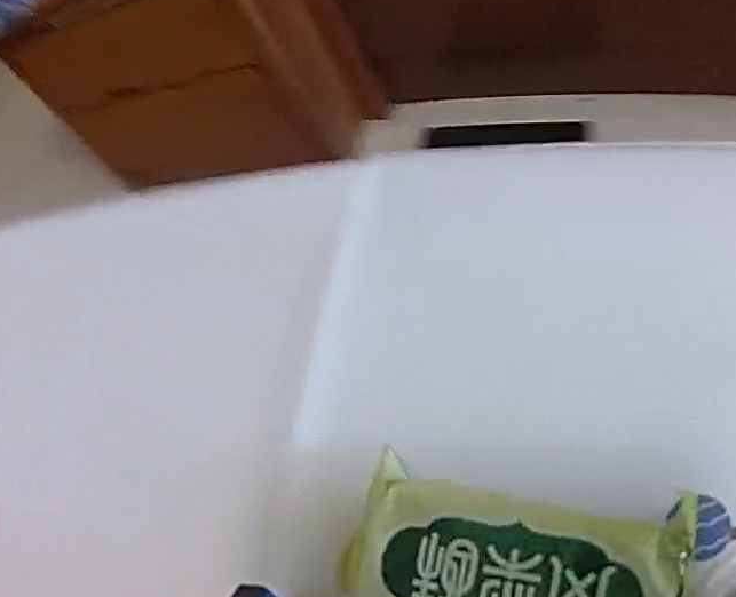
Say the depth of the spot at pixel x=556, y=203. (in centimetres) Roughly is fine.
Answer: roughly 16 centimetres
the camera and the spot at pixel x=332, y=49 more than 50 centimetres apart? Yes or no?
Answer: yes
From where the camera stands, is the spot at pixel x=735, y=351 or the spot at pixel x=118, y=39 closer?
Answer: the spot at pixel x=735, y=351
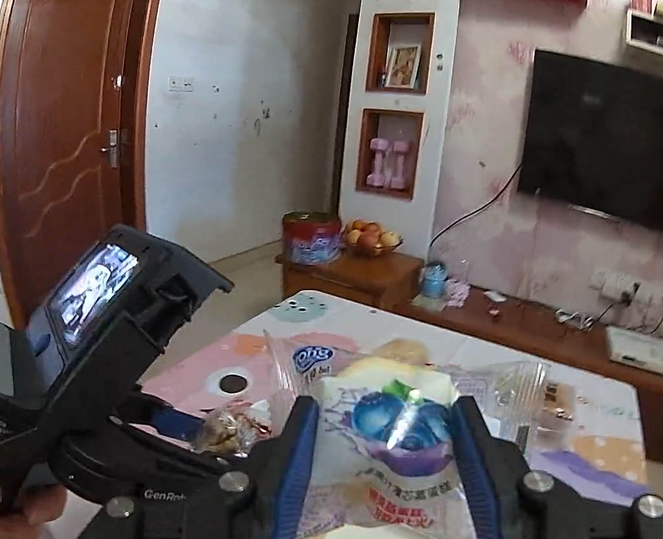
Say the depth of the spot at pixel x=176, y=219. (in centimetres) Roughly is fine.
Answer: roughly 231 centimetres
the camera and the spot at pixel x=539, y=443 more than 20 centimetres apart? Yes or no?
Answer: yes
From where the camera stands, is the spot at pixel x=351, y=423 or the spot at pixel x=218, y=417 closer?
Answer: the spot at pixel x=351, y=423
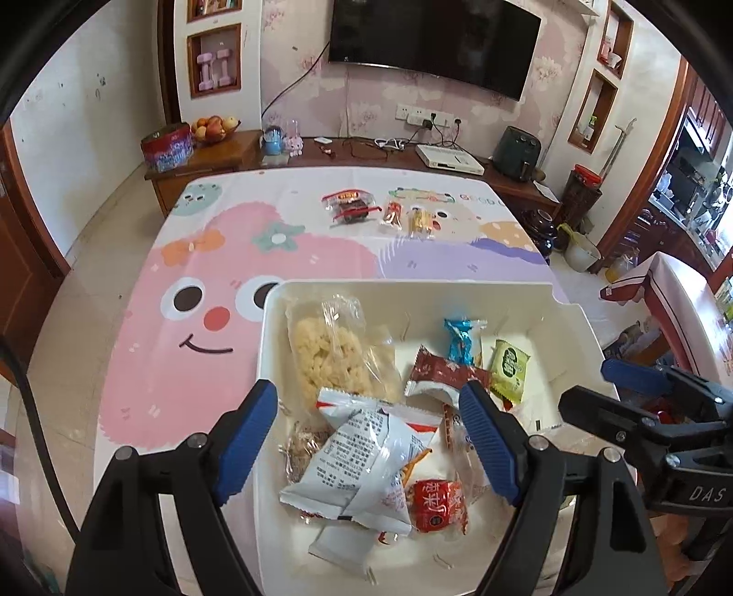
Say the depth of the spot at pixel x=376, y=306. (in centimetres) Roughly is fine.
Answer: roughly 25 centimetres
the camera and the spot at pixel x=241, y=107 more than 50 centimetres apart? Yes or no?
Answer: yes
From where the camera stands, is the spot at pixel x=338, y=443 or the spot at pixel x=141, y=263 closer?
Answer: the spot at pixel x=338, y=443
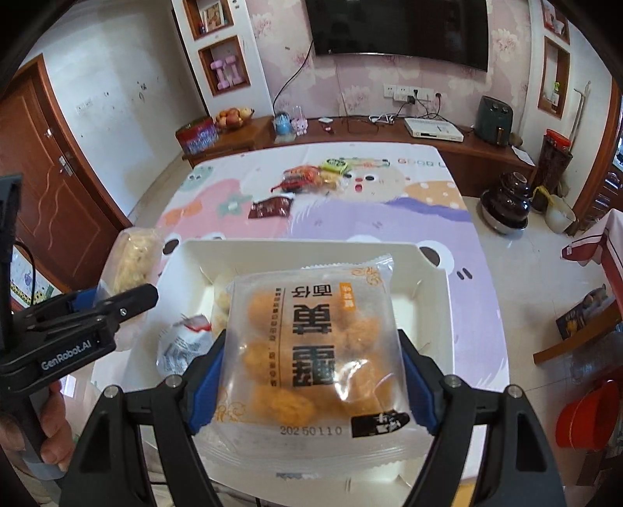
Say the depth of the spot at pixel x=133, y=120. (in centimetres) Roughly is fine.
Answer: roughly 147 centimetres
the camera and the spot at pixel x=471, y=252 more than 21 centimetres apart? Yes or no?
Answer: yes
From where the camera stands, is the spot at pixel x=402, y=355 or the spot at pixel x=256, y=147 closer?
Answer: the spot at pixel x=402, y=355
